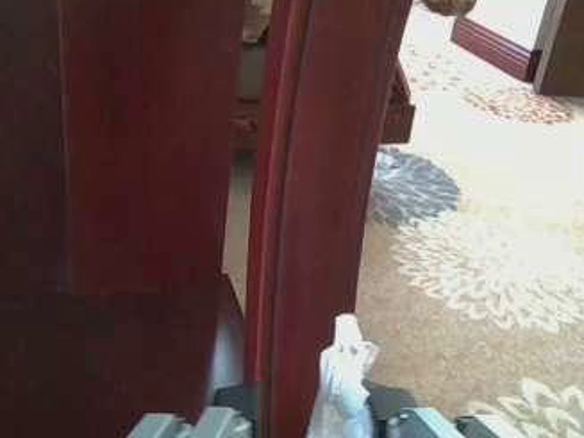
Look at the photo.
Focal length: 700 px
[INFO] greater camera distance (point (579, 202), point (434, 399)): point (579, 202)
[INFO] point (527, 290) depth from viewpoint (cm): 105.4
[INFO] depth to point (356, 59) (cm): 38.1
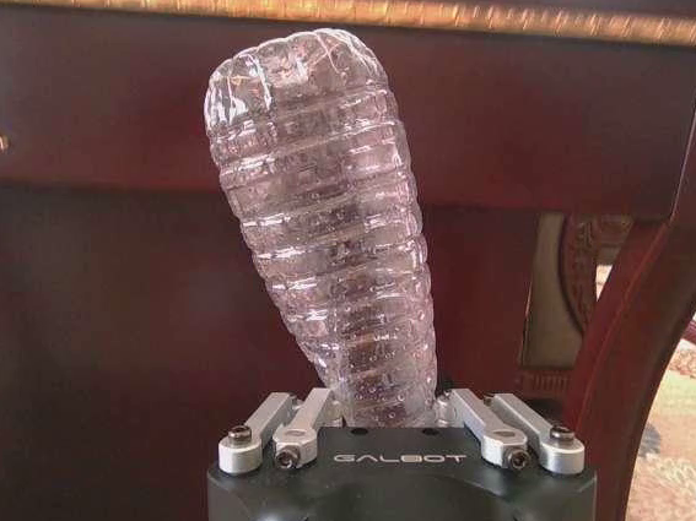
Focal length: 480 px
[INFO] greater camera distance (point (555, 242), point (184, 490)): point (555, 242)
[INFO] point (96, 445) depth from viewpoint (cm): 71.3
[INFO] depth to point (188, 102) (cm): 31.6
